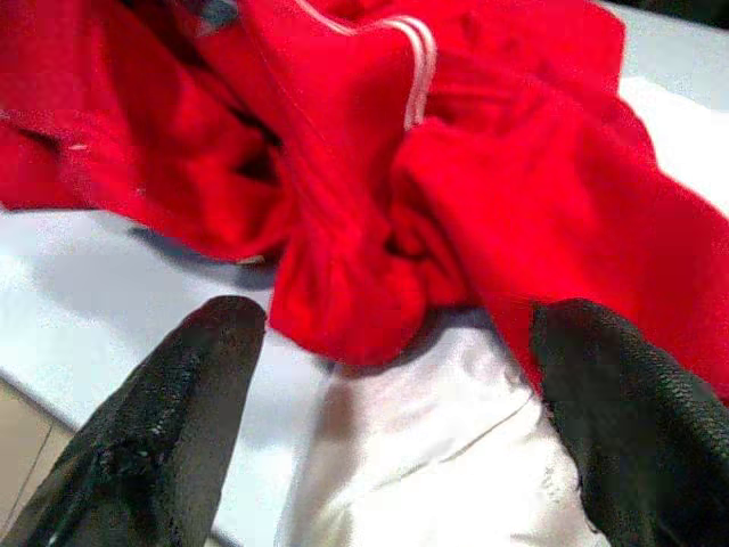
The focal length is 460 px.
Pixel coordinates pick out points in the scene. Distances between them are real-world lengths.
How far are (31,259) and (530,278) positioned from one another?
0.604ft

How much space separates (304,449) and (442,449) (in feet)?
0.130

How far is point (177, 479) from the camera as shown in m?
0.061

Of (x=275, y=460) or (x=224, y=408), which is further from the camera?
(x=275, y=460)

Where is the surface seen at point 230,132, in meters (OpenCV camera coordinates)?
(-0.054, -0.055, 0.183)

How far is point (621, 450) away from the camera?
0.073 metres

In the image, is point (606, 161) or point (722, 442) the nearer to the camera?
point (722, 442)

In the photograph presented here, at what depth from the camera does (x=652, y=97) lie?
1.144ft

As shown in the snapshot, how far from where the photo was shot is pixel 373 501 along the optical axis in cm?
11.7

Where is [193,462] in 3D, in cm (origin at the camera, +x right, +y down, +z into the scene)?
(-2.5, 2.8, 6.6)

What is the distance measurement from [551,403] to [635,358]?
2.8 cm

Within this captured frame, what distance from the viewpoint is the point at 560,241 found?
13.8cm

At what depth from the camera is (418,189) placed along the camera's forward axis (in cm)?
14.6

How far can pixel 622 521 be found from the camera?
73 millimetres

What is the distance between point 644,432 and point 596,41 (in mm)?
400

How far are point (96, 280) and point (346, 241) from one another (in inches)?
4.16

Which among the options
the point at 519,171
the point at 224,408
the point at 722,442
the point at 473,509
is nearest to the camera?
the point at 722,442

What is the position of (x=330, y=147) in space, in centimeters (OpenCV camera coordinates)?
(-1.0, -3.8, 14.3)

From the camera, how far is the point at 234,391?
0.084 metres

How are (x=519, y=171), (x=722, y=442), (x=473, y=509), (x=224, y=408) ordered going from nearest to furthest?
(x=722, y=442) < (x=224, y=408) < (x=473, y=509) < (x=519, y=171)

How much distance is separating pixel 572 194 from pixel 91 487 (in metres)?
0.146

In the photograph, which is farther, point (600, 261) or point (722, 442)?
point (600, 261)

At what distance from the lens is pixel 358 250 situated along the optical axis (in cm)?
13.5
